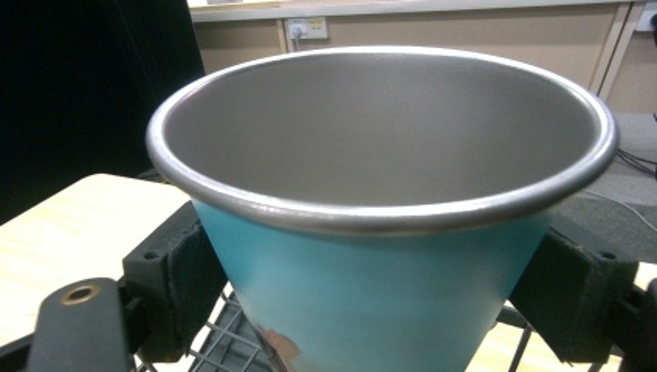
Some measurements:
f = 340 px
Question: how much behind the spot at 505,337 is the spot at 454,37
Answer: 1.015m

Question: If you measured straight from the spot at 285,17 to the spot at 141,53 with a ruler, what would you get?
Answer: 0.651m

Question: Find the real distance, not the image one, between the spot at 123,144 and the spot at 505,337.
Answer: 1.240m

Question: Depth order question: does the spot at 123,144 come after the spot at 389,87 going away from the camera? Reply YES or NO.
Answer: YES

Question: Estimate the distance from the camera to the spot at 197,298.
Answer: 0.077m

Question: Say the depth of the spot at 141,53.
Answer: 1.074m

